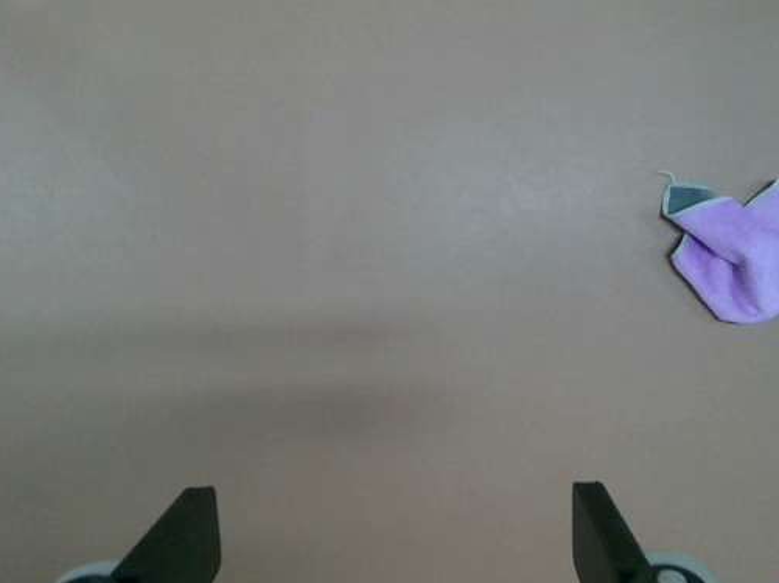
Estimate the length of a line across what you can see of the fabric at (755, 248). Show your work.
Actual size: about 12.9 cm
Edges: (755, 322), (756, 196)
Size in pixels = sqrt((756 - 755)^2 + (322 - 196)^2) = 126 px
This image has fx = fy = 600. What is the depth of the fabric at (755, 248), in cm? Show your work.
Distance from the camera = focal length * actual size / size in pixels = 600 * 12.9 / 126 = 61.4 cm
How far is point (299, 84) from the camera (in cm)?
60.1
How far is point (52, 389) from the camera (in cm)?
61.4
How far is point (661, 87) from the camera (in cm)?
60.8
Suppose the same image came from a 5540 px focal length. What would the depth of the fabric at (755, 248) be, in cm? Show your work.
Distance from the camera = focal length * actual size / size in pixels = 5540 * 12.9 / 126 = 567.2 cm
